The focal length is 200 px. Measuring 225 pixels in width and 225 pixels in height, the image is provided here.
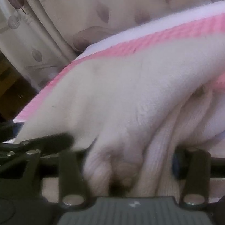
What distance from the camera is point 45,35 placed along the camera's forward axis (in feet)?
2.491

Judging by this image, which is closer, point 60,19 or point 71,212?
point 71,212

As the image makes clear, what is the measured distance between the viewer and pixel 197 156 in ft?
0.275

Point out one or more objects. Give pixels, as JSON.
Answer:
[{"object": "garment", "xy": [136, 94]}]

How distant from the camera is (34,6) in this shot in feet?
2.150

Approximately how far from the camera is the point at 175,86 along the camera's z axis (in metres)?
0.095

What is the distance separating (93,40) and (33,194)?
2.411ft

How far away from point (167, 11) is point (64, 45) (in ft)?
1.434

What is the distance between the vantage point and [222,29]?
294 millimetres

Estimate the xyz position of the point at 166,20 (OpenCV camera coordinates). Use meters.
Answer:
(0.139, -0.243, 0.486)

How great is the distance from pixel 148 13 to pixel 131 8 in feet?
0.196

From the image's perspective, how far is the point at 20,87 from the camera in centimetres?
107.5

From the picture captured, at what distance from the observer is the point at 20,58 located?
100.4 cm

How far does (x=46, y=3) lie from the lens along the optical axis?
24.96 inches

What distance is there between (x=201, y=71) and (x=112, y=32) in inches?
25.08

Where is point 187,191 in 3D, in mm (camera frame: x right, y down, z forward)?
(24, 27, 62)

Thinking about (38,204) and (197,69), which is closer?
(38,204)

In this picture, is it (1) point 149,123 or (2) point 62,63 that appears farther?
(2) point 62,63
